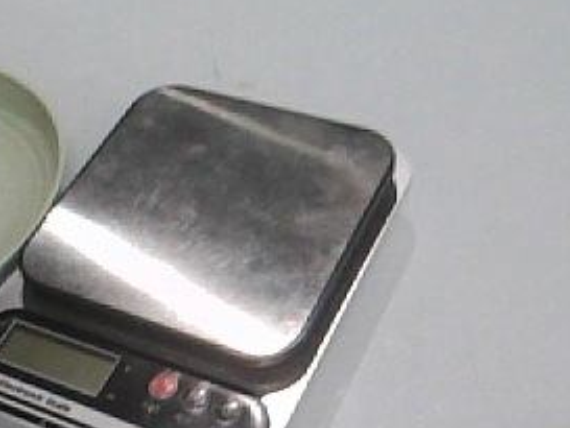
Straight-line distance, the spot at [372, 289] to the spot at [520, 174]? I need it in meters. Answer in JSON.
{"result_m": 0.104}
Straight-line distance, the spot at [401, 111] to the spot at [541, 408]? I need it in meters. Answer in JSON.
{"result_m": 0.193}
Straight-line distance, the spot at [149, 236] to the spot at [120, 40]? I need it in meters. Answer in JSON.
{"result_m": 0.213}
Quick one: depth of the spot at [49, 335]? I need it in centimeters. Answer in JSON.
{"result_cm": 43.0}
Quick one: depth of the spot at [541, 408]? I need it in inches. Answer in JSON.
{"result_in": 16.8}
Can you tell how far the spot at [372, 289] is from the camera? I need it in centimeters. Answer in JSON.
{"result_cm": 47.3}
